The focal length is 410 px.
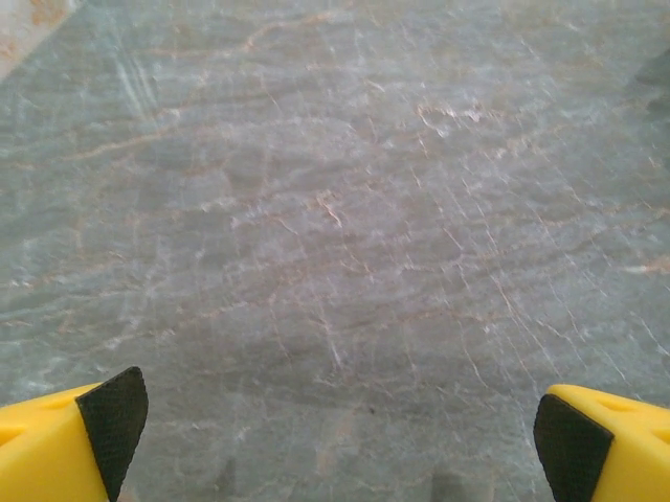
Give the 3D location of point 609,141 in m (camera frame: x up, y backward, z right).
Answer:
(0.061, -0.225, 0.154)

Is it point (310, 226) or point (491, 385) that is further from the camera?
point (310, 226)

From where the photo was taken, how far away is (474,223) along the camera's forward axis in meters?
0.192

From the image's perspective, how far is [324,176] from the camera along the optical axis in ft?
0.691

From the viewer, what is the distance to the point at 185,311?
0.548 ft

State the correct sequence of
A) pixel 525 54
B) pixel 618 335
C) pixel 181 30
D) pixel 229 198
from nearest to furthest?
pixel 618 335 < pixel 229 198 < pixel 525 54 < pixel 181 30

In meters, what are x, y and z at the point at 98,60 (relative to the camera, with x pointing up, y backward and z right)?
(0.130, -0.276, -0.156)

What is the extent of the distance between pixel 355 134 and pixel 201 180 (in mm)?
87

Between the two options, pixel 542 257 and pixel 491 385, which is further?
pixel 542 257

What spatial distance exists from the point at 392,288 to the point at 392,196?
52mm

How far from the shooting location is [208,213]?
0.646ft

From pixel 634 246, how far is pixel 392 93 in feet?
0.501

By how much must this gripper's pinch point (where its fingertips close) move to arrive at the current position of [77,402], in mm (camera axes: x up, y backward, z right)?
(5, 14, -50)

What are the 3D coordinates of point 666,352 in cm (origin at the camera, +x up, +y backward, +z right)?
(-3.9, -15.6, 12.8)

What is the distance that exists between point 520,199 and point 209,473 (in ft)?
0.586

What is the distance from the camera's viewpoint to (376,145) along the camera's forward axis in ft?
0.733

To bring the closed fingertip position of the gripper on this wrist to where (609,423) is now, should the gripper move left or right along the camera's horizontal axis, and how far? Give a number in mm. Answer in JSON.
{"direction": "right", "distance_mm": 48}

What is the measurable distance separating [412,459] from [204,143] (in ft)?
0.604

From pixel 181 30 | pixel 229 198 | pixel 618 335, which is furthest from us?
pixel 181 30

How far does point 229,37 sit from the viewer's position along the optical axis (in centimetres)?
29.1

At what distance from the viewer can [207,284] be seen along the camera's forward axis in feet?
0.571

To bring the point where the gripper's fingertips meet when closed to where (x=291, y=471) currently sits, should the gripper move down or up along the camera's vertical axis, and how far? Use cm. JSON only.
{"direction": "down", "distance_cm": 3.7}

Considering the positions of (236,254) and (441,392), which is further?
(236,254)

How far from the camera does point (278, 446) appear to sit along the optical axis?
0.138m

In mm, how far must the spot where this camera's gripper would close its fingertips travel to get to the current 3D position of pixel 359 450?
55

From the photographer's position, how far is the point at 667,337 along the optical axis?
0.159 meters

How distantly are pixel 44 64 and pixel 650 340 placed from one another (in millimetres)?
372
